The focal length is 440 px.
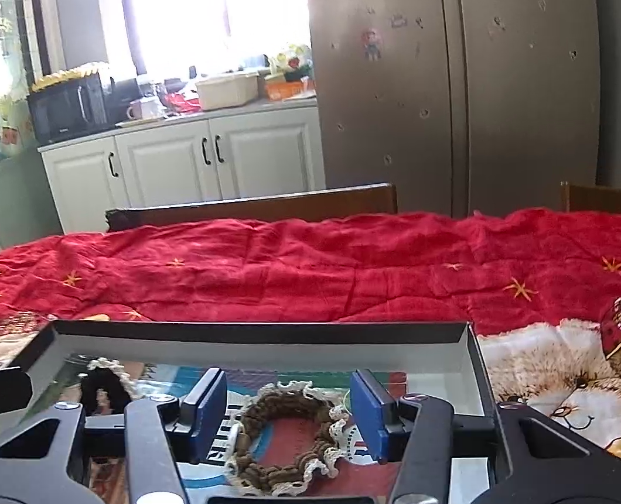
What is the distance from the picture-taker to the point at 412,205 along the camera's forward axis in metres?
1.336

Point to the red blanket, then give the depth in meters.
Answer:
(351, 267), 0.423 meters

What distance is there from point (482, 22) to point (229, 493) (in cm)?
129.2

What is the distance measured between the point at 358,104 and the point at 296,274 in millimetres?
956

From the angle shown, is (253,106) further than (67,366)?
Yes

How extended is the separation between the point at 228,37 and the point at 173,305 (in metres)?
1.900

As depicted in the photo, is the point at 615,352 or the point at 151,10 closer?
the point at 615,352

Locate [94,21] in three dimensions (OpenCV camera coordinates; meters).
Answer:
(-1.097, -1.215, 1.833)

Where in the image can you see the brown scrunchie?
(286, 441)

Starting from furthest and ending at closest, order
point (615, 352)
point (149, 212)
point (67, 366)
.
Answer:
point (149, 212)
point (67, 366)
point (615, 352)

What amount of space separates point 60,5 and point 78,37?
24.9 centimetres

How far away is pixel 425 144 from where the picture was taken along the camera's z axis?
4.101 feet

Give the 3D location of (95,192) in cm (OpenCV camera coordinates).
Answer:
(-99.2, -28.4, 184.0)

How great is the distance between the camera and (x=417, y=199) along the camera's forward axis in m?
1.327

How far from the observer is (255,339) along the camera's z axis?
28.5 cm

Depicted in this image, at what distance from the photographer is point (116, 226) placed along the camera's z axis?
645 mm

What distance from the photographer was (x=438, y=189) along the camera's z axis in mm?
1304

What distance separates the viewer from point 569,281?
340 millimetres

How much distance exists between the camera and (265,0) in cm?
182.0
